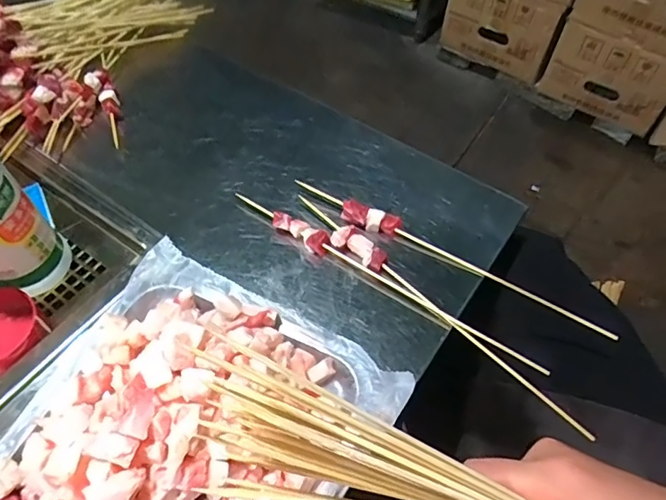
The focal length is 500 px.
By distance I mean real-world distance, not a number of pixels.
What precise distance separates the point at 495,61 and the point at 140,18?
110.5 cm

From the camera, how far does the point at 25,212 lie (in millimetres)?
372

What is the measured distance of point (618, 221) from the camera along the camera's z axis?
127.7cm

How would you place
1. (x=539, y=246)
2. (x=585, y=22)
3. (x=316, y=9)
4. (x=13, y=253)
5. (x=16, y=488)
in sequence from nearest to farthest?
(x=16, y=488) → (x=13, y=253) → (x=539, y=246) → (x=585, y=22) → (x=316, y=9)

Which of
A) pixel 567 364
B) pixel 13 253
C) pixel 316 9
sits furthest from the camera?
pixel 316 9

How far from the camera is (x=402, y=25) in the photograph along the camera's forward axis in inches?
58.43

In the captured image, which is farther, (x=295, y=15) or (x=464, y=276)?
(x=295, y=15)

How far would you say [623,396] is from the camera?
40.4cm

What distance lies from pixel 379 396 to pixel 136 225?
0.258 meters

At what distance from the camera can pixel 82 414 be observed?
30.3 cm

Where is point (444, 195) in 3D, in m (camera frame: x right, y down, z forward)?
(0.106, -0.051, 0.472)

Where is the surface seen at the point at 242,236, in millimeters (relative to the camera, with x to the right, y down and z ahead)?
(-80, -12, 442)

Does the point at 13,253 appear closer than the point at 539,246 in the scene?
Yes

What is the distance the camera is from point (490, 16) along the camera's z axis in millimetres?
1277

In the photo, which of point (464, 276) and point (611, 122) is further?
point (611, 122)

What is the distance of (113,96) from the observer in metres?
0.521

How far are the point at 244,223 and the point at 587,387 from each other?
0.324 meters

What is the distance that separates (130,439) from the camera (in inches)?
10.80

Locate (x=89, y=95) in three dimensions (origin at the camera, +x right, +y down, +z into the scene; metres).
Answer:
(-0.249, -0.158, 0.511)

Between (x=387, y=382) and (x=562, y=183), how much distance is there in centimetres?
131.1

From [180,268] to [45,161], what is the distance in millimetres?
203

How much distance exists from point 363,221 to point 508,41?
1.116 metres

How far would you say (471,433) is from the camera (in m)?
0.501
